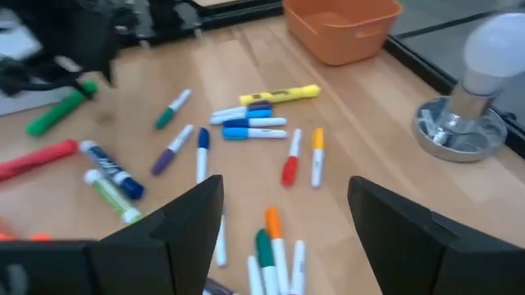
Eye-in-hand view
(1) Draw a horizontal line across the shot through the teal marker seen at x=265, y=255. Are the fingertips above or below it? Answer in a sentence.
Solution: In the shot, the fingertips are above the teal marker seen at x=265, y=255.
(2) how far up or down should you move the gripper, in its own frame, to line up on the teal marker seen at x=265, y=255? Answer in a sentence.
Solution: For the arm to point straight at the teal marker seen at x=265, y=255, its up/down shift in the gripper frame is 13.2 cm down.
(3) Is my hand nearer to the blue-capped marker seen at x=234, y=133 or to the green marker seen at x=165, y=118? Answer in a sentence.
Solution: Among the blue-capped marker seen at x=234, y=133 and the green marker seen at x=165, y=118, the end effector's fingertips are closer to the blue-capped marker.
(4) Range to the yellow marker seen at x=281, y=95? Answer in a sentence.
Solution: The z-distance from the camera to the yellow marker seen at x=281, y=95 is 40.0 cm.
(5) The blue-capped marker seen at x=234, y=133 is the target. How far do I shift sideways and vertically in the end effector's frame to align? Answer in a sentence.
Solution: The alignment correction needed for the blue-capped marker seen at x=234, y=133 in the tool frame is 4.6 cm to the left and 5.4 cm down.
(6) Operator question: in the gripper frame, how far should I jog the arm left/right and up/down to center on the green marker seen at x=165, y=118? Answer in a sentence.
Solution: Aligning the claw with the green marker seen at x=165, y=118 in the tool frame takes 14.8 cm to the left and 4.0 cm down.
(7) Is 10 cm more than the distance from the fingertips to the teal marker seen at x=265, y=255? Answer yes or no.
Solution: no
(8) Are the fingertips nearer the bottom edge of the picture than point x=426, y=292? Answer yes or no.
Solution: No.
